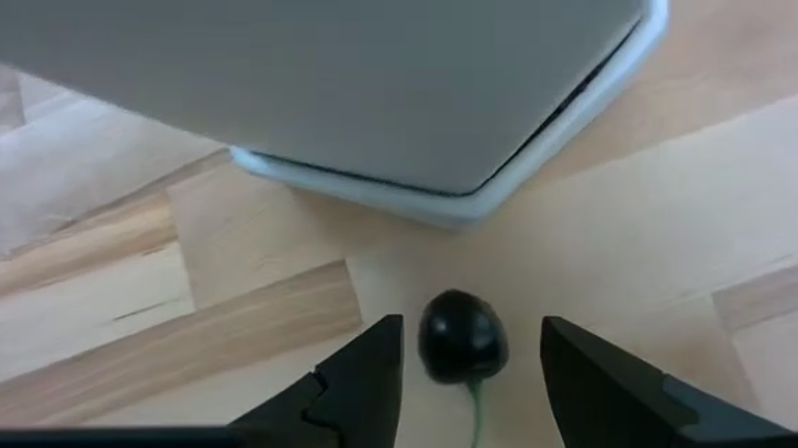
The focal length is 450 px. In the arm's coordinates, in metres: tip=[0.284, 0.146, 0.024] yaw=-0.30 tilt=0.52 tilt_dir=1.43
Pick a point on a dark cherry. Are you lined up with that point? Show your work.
Dark cherry: at (463, 348)
Going straight down, the gripper lands at: (474, 334)
Gap right in the image ≈ -0.003 m
Gap up in the image ≈ -0.004 m
Image right, in the arm's axes = (cos(yaw), sin(yaw)) = (cos(-0.30), sin(-0.30)) = (0.955, -0.296)
Image up, in the arm's axes = (-sin(yaw), cos(yaw)) = (0.296, 0.955)
Move = gap right * image right + gap up * image up = -0.003 * (0.955, -0.296) + (-0.004) * (0.296, 0.955) = (-0.004, -0.003) m
Target = tip + move = (0.284, 0.146) + (-0.004, -0.003) = (0.280, 0.143) m
Length of the move = sqrt((-0.004)^2 + (-0.003)^2) = 0.005 m
Lined up (within 0.02 m)? 0.005 < 0.02, so yes
